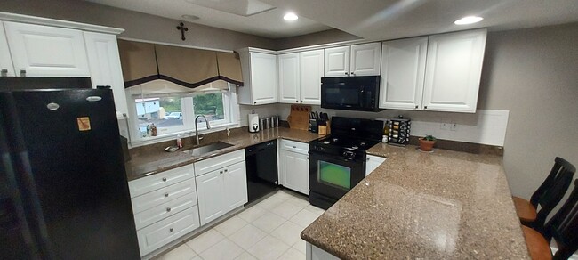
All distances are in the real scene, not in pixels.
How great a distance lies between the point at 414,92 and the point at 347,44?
910 millimetres

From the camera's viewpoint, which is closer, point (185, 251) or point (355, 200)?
point (355, 200)

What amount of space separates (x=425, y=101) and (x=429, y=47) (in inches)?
20.2

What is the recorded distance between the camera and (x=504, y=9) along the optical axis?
55.0 inches

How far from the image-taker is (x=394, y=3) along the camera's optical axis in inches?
49.7

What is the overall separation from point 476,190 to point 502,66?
52.5 inches

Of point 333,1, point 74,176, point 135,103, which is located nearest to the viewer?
point 333,1

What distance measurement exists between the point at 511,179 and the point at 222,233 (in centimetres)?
293

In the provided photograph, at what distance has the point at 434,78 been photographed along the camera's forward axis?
220 centimetres

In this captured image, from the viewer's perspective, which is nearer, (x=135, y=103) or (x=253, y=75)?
(x=135, y=103)

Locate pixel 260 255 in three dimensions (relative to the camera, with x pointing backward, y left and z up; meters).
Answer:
(-2.17, 0.27, -1.18)

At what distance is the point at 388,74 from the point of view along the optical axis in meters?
2.45

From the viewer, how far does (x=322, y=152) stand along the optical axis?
8.96ft

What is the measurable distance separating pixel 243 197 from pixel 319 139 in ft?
3.95

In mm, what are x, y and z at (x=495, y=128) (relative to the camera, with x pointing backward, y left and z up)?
(-2172, -1959, 13)

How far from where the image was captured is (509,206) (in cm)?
132

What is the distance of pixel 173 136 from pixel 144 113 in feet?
1.30

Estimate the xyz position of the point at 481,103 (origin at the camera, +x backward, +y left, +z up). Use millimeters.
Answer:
(-2211, -1857, 253)

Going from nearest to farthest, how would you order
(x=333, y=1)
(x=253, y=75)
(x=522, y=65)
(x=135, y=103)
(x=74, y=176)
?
(x=333, y=1) < (x=74, y=176) < (x=522, y=65) < (x=135, y=103) < (x=253, y=75)

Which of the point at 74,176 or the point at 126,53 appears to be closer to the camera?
the point at 74,176

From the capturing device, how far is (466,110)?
2.07 meters

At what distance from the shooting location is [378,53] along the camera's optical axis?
8.10ft

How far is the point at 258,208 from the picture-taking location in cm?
296
